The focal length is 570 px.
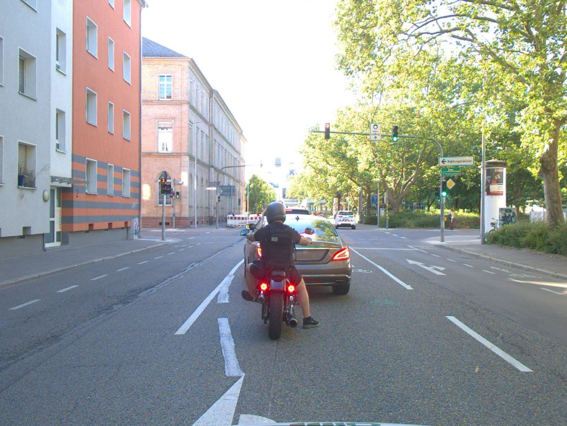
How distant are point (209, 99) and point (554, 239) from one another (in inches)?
1829

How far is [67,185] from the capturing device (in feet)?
71.3

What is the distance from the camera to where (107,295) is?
10.9 m

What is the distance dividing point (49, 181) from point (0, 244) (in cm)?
354

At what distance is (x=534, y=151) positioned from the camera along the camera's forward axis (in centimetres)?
2150

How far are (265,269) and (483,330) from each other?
298 centimetres

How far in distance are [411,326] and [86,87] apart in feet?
64.2

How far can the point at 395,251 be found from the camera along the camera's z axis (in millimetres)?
22765

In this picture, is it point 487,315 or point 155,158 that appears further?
point 155,158

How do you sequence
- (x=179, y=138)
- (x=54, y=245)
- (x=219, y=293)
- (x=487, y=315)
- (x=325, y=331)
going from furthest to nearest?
(x=179, y=138), (x=54, y=245), (x=219, y=293), (x=487, y=315), (x=325, y=331)

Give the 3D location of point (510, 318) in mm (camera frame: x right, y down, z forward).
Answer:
(3389, 1495, 8431)

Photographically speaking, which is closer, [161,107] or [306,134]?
[161,107]

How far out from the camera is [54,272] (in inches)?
584

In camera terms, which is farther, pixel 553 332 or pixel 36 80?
pixel 36 80

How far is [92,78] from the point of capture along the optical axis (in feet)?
78.9

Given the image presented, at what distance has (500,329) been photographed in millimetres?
7577

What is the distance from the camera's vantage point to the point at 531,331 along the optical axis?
24.6ft

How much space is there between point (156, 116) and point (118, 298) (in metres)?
39.9

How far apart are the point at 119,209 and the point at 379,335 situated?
22712 millimetres

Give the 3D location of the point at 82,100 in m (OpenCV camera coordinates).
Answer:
(-7.97, -4.23, 22.95)

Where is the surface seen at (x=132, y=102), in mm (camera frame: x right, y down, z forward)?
(-7812, -5442, 29840)

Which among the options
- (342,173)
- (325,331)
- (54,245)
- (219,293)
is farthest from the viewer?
(342,173)

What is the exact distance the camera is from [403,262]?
17.6 metres
